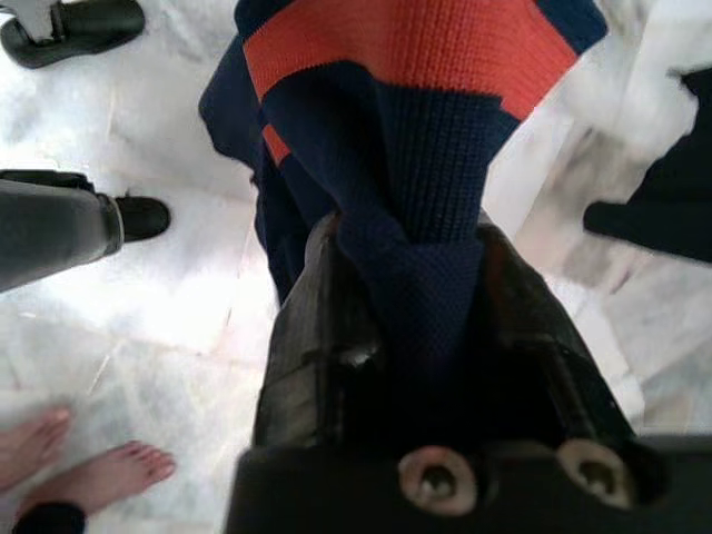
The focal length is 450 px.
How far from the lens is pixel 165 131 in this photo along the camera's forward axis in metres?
0.676

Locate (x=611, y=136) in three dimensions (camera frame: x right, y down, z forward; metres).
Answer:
(0.527, -0.257, 0.919)

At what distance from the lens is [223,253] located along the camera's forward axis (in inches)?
28.98

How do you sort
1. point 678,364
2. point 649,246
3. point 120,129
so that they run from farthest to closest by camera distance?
point 678,364 > point 649,246 > point 120,129

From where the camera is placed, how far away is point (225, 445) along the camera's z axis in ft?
2.597

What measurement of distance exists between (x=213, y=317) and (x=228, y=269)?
0.281ft

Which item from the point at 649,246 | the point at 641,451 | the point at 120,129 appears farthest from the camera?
the point at 649,246

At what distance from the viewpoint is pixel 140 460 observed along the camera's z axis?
73.8 cm

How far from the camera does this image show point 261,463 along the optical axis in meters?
0.060

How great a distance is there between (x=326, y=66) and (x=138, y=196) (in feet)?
2.237

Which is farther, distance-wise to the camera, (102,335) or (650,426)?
(650,426)

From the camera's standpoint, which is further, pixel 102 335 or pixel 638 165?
pixel 638 165

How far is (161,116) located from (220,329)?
13.82 inches

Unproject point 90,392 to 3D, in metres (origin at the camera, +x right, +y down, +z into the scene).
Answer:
(-0.424, 0.210, 0.714)

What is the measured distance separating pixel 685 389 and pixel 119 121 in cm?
129.4

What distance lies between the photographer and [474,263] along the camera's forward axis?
6.1cm

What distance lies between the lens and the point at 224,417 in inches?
30.86

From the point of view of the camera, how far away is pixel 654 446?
6.1 centimetres

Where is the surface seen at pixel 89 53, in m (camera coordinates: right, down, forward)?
(-0.376, -0.292, 0.630)

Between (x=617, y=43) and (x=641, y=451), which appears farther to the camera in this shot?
(x=617, y=43)

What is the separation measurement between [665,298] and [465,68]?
1.175 m

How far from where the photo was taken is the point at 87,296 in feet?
2.286

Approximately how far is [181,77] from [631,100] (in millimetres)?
868
